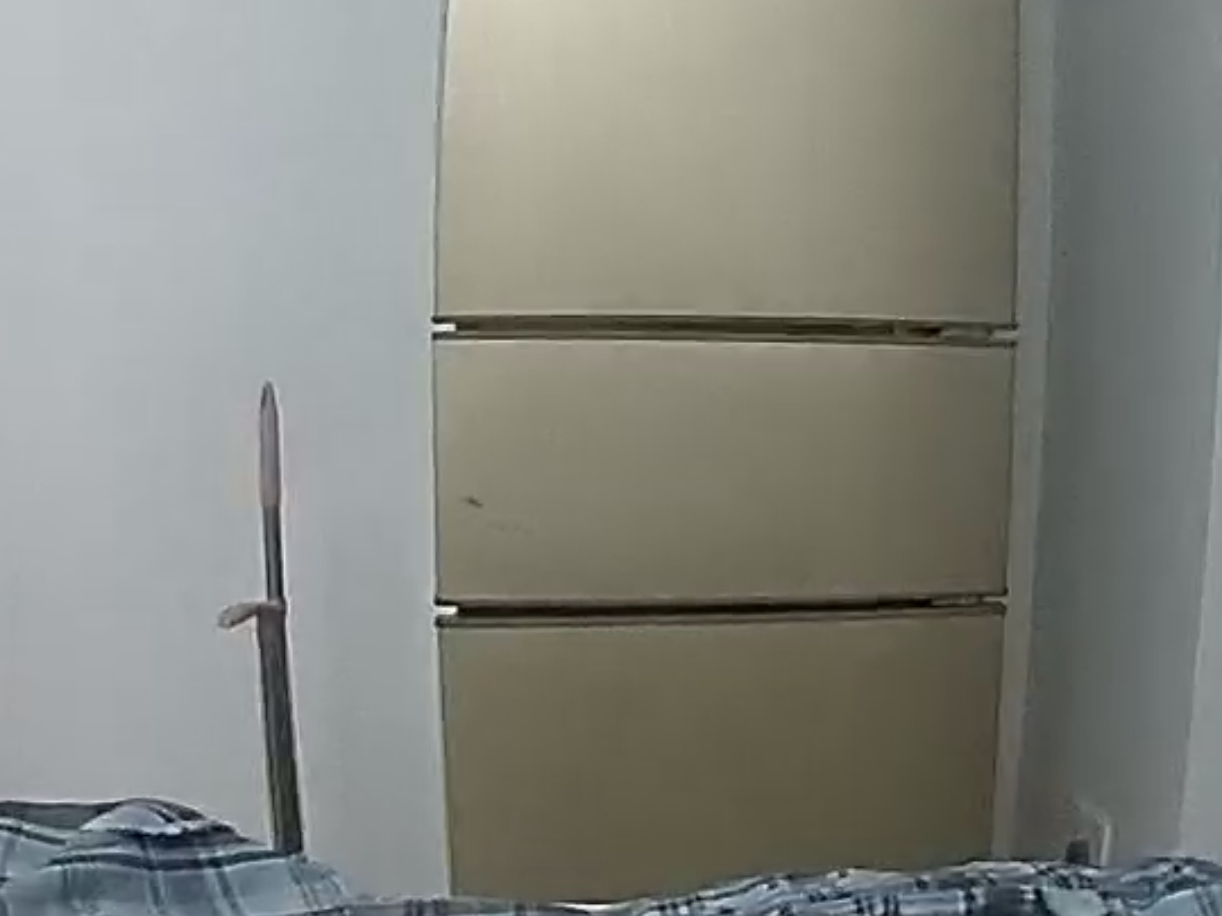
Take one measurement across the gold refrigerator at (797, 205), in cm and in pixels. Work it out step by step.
True size ~ 51.1 cm
Edge pixels: (441, 197), (1016, 210)
Size in the image = sqrt((1016 - 441)**2 + (210 - 197)**2) = 575 px
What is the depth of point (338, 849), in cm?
168.7
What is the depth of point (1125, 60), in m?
1.563
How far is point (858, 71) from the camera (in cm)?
117.8
